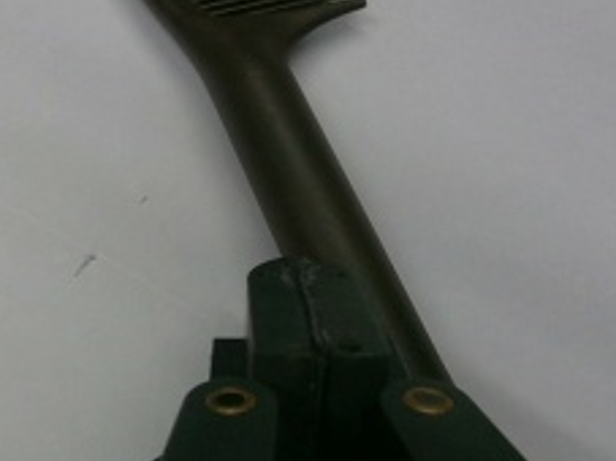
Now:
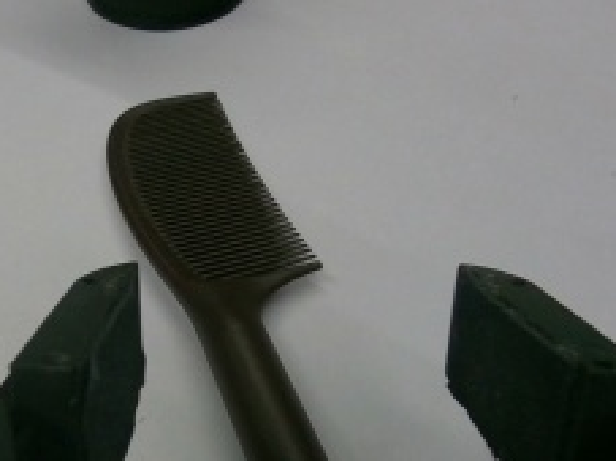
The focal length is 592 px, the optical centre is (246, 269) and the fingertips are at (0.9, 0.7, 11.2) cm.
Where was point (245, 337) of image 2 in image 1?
[268, 86]
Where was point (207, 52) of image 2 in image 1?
out of view
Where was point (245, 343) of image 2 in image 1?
[268, 93]
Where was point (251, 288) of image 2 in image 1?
[274, 29]
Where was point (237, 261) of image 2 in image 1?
out of view
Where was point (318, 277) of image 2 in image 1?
[361, 19]
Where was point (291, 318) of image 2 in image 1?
[327, 68]
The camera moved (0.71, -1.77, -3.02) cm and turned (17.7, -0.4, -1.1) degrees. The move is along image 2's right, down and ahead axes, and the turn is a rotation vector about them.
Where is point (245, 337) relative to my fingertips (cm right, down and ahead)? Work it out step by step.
Match in image 1: (268, 86)
Lens distortion: small
Corrected for the turn = (268, 86) rotated by (-17.7, 0.4, 1.1) degrees = (273, 275)
Disparity in y = 275 − 337 = -62 px
Pixels from centre = 275 − 269 = 6 px
Depth = (focal length × move down − pixels from centre × move ahead) / disparity = (592 × (-1.77) − 6 × (-3.02)) / (-62) = (-1047.84 − (-18.12)) / (-62) = -1029.72 / (-62) = 16.6 cm
Right of the camera = (x − centre x) × depth / focal length = (245 − 246) × 16.6 / 592 = 0.0 cm
Down from the camera = (y − centre y) × depth / focal length = (337 − 269) × 16.6 / 592 = 1.9 cm
Offset = (right, down, depth) − fingertips = (0.0, 1.9, 16.6) − (0.9, 0.7, 11.2) = (-0.9, 1.2, 5.4) cm
Between the fingers? no
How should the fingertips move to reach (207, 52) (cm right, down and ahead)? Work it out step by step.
Match in image 1: out of view, so can't triangulate
Estimated depth ≈ 26.9 cm
Right of the camera = (x − centre x) × depth / focal length = (207 − 246) × 26.9 / 592 = -1.8 cm
Down from the camera = (y − centre y) × depth / focal length = (52 − 269) × 26.9 / 592 = -9.9 cm
Offset = (right, down, depth) − fingertips = (-1.8, -9.9, 26.9) − (0.9, 0.7, 11.2) = (-2.7, -10.6, 15.7) cm
Between the fingers? no
